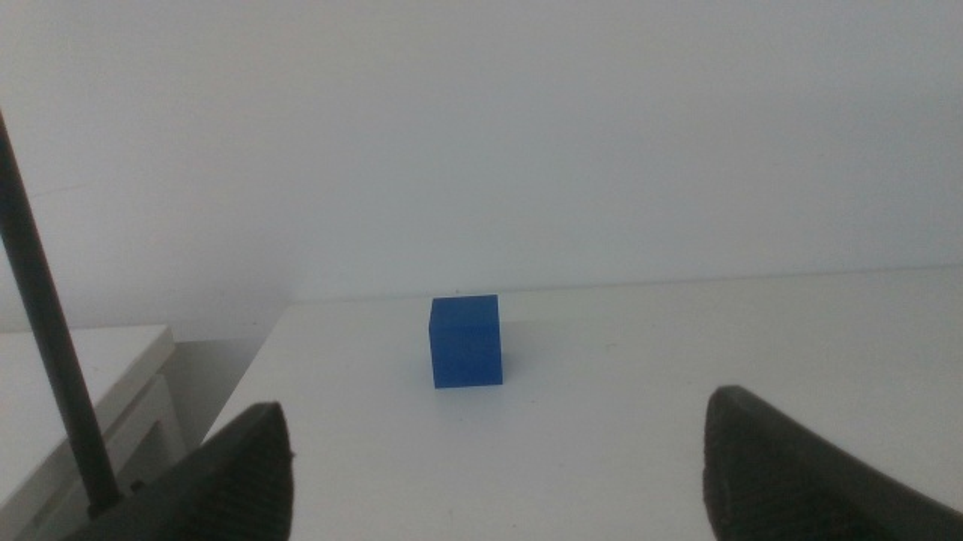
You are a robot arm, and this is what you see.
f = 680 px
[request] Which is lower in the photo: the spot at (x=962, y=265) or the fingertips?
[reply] the fingertips
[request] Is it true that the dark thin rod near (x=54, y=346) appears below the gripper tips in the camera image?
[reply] no
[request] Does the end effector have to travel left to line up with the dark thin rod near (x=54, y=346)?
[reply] yes
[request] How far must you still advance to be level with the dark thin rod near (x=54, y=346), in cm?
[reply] about 26.2 centimeters
